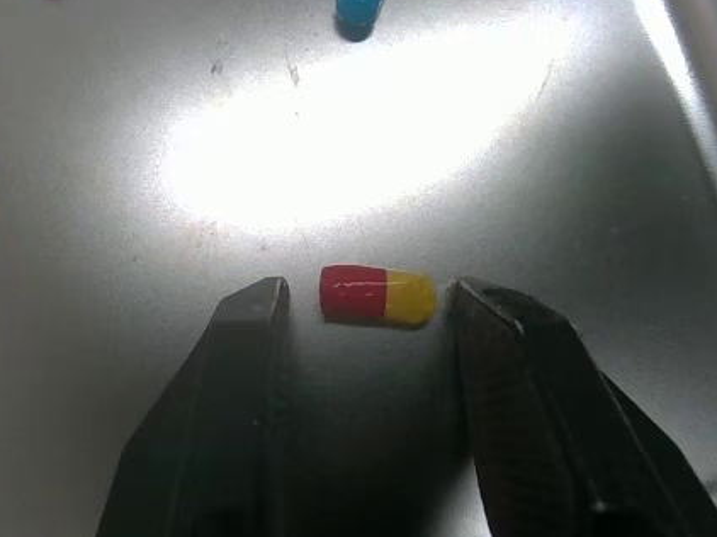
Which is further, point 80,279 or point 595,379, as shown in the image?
point 80,279

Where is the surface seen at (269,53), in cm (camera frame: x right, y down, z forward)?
(-1.5, -3.7, 11.2)

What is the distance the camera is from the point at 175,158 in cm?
11.0

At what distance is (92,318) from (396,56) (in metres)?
0.067

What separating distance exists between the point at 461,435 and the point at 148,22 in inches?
3.42

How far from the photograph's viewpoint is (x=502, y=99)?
111 millimetres

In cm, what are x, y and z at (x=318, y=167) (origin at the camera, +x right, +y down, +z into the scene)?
(-0.6, -1.7, 11.0)

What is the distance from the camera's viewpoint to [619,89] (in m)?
0.111

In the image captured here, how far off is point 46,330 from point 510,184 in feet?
0.260

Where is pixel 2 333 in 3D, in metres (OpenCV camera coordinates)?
(-0.058, 0.011, 0.106)

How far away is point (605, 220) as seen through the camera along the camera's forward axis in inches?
4.32

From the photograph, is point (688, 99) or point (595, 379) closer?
point (595, 379)

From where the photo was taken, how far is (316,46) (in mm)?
113

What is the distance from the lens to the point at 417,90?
0.366 feet

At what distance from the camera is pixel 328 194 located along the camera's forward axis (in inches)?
4.31

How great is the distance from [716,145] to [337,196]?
0.196ft

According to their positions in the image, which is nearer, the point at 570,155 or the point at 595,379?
the point at 595,379

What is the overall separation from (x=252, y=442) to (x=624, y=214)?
7.4cm

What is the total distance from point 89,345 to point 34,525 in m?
0.029

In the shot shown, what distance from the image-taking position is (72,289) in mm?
107

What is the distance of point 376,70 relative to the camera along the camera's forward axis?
0.368 feet
